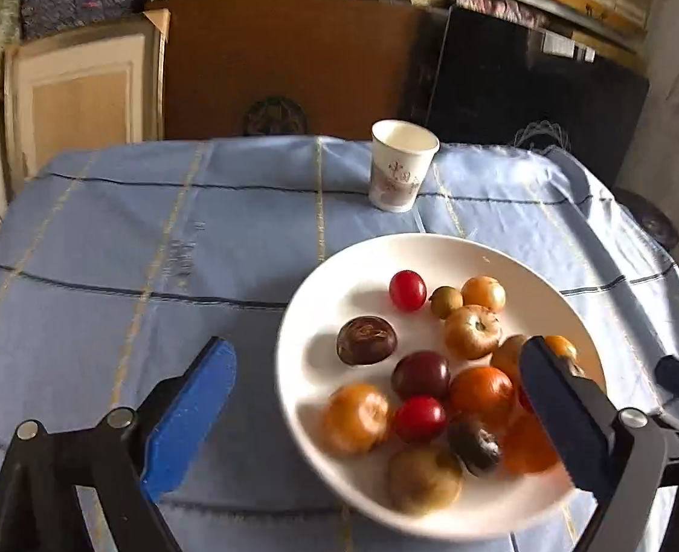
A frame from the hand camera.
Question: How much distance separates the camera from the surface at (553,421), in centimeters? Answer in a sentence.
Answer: That's 8.2 cm.

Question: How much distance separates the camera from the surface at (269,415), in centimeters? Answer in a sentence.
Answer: That's 23.6 cm.

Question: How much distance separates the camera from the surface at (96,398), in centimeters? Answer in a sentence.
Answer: That's 21.9 cm.

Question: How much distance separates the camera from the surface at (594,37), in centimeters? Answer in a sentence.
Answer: That's 95.1 cm.

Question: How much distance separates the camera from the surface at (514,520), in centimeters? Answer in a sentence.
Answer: That's 16.6 cm.

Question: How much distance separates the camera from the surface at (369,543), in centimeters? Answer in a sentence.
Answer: That's 18.2 cm.

